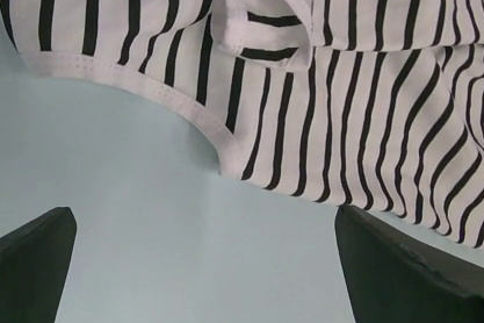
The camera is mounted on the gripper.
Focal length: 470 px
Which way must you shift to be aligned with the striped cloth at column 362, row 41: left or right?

Right

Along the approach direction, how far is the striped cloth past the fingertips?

Roughly 14.0 centimetres

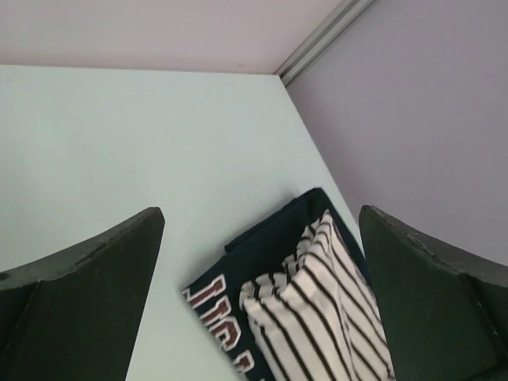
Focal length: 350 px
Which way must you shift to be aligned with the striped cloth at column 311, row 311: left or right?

Right

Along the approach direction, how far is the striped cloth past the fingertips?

Roughly 1.9 centimetres

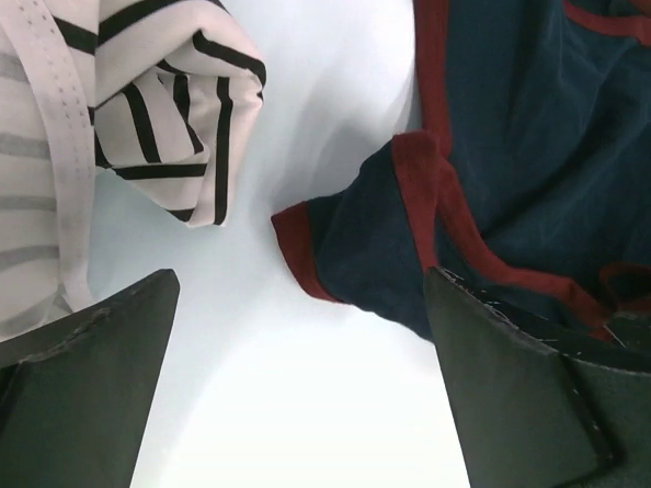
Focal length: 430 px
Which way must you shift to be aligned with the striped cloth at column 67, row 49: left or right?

Left

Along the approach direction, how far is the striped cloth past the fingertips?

Roughly 1.4 centimetres

